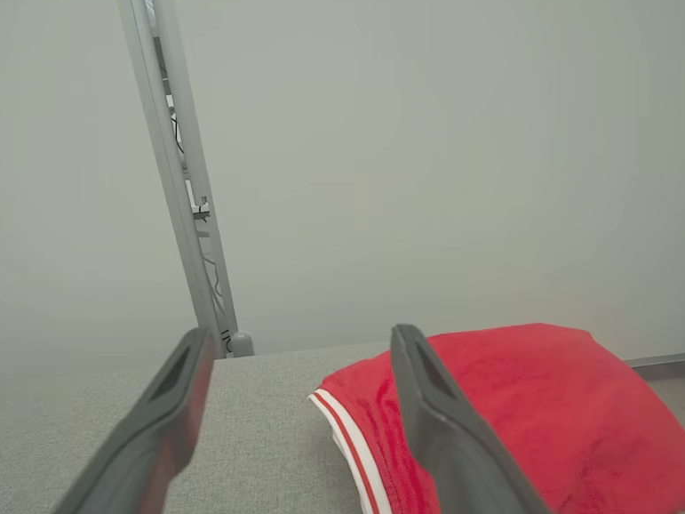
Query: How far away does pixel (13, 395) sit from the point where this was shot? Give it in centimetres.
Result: Roughly 42.0 cm
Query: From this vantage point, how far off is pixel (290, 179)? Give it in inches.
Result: Roughly 29.5 in
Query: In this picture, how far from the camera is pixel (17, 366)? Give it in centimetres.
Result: Roughly 76.1 cm
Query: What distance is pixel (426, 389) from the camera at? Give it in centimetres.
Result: Roughly 8.7 cm
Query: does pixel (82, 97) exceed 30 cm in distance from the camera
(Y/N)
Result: Y
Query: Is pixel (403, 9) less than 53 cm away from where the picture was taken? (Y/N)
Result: N
